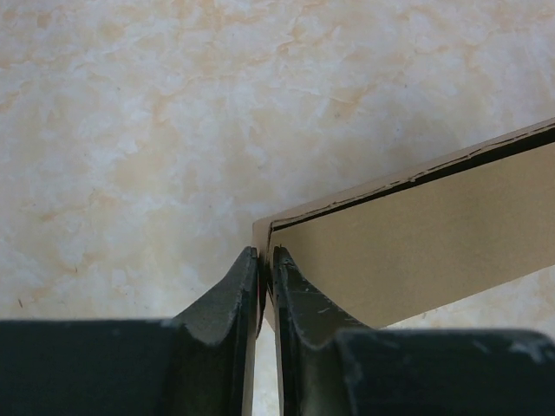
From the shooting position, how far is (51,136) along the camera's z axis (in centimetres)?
36.8

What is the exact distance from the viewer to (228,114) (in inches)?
15.33

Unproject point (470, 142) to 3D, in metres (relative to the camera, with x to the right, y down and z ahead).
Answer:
(0.207, -0.070, 0.407)

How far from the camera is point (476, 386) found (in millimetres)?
30

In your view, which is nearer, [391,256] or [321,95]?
[391,256]

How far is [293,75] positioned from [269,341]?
0.274 m

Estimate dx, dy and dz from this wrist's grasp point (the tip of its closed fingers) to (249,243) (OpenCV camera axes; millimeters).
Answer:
(-23, 15, 213)

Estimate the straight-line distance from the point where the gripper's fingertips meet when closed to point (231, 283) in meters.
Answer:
0.046

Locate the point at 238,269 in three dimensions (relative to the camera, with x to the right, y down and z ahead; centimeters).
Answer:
(-1.2, 1.9, 11.9)

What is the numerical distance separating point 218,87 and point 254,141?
0.072 m

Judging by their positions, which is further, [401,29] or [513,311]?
[401,29]

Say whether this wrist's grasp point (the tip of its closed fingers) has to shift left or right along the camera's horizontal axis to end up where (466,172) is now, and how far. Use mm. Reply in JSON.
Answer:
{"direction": "right", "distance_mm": 101}

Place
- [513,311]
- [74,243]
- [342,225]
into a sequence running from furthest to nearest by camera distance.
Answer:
1. [513,311]
2. [74,243]
3. [342,225]

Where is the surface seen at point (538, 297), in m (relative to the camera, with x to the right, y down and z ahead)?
(0.257, 0.089, 0.375)

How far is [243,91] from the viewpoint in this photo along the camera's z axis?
0.397m

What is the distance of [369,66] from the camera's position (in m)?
0.417

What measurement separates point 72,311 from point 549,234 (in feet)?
1.195

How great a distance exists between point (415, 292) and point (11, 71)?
0.438 metres

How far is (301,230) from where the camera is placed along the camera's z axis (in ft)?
0.586

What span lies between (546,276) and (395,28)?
1.016 feet

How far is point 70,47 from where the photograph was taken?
0.391m

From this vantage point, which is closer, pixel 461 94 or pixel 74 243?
pixel 74 243

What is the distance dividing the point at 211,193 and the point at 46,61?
0.748 ft

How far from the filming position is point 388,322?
7.09 inches

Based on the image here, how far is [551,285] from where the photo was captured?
37.9cm

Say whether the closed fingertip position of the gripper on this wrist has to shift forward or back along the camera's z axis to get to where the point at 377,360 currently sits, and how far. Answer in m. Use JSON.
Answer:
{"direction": "back", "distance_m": 0.117}

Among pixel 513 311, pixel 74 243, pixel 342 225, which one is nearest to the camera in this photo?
pixel 342 225
